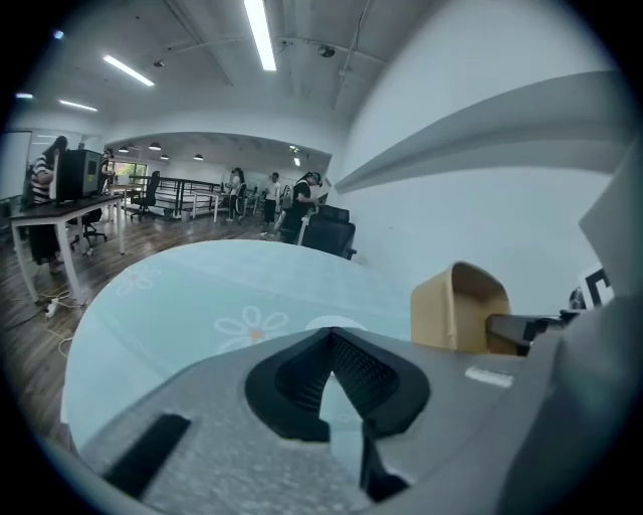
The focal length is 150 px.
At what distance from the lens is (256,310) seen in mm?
314

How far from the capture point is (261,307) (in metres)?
0.33

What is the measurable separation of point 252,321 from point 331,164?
3289 millimetres

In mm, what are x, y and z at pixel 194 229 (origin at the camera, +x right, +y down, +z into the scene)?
(-2737, -555, 2616)

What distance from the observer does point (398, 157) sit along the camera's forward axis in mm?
913

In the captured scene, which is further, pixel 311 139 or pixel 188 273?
pixel 311 139

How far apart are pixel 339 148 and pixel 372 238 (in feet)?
8.46

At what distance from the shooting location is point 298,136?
2615 millimetres

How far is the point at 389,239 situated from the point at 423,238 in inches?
12.28

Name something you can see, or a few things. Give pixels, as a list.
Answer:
- container [457, 308]

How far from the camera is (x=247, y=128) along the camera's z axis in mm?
2432

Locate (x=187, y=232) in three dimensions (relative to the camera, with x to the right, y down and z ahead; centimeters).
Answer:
(-270.2, -46.0, 239.2)

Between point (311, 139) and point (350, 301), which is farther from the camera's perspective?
point (311, 139)

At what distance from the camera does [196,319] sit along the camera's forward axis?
232 millimetres

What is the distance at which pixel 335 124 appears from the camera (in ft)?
8.47

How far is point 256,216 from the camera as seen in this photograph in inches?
189.67

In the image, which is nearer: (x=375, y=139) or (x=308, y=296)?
(x=308, y=296)

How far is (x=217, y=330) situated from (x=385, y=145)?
1.29 meters
